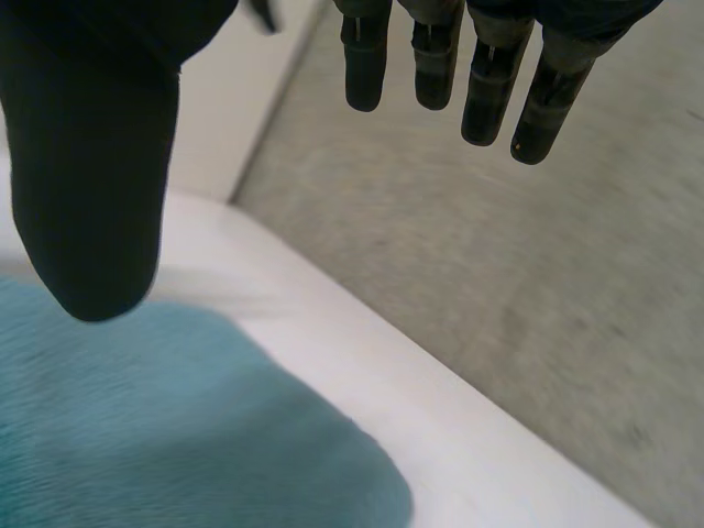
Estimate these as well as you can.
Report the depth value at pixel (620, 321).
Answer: 52.2 cm.
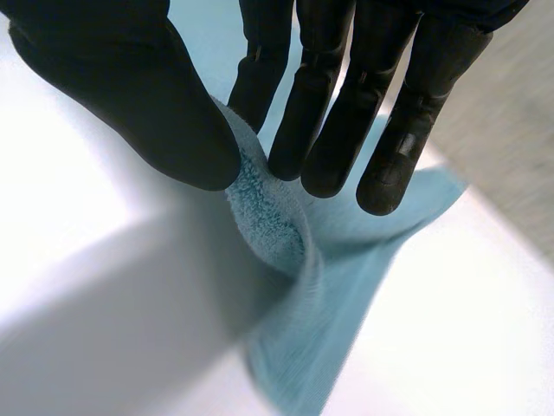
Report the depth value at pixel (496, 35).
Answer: 56.2 cm.
